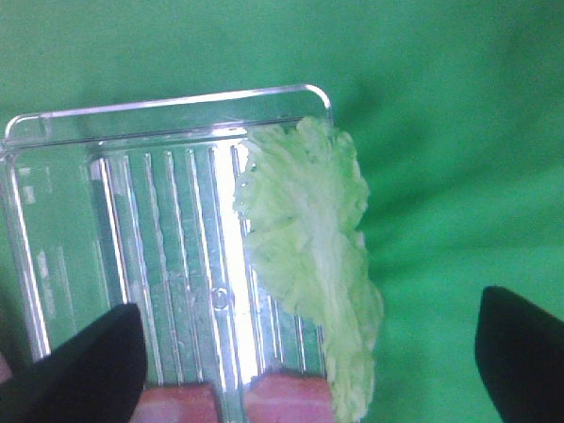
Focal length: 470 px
Comparing the lettuce at (300, 191) with the slice at (288, 407), the fingertips are nearer to the lettuce.
